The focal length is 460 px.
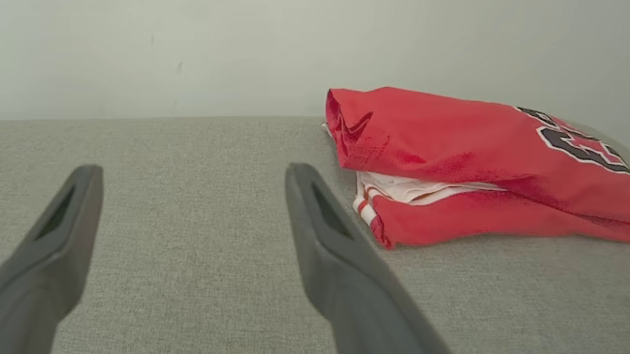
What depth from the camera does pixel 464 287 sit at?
287 mm

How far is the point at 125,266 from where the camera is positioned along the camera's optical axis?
0.267m

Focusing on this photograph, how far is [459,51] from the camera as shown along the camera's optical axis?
1.921 ft

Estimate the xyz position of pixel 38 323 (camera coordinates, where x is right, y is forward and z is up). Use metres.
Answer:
(-0.043, 0.067, -0.024)

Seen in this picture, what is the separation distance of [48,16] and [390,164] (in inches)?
17.61

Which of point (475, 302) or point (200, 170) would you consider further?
point (200, 170)

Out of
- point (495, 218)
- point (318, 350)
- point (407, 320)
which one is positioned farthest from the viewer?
point (495, 218)

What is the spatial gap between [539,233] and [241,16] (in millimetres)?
371

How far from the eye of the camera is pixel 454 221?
31.0cm

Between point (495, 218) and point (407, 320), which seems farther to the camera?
point (495, 218)

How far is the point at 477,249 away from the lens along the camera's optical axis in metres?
0.313

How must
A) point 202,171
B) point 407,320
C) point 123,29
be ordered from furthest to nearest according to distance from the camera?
1. point 123,29
2. point 202,171
3. point 407,320

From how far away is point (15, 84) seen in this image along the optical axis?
0.536 meters

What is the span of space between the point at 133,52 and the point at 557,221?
46.2 cm

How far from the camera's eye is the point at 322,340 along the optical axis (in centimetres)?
24.7

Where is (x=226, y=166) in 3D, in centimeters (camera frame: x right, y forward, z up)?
(-7.0, 36.1, 0.8)

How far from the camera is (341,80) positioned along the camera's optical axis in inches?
23.24

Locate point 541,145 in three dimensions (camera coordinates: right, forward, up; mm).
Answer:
(151, 351, 23)

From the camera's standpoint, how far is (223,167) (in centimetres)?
36.1

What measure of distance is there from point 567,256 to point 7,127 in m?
0.473

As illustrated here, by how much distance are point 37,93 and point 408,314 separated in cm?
62.0

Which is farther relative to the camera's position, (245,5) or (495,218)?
(245,5)

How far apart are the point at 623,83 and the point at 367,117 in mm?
455
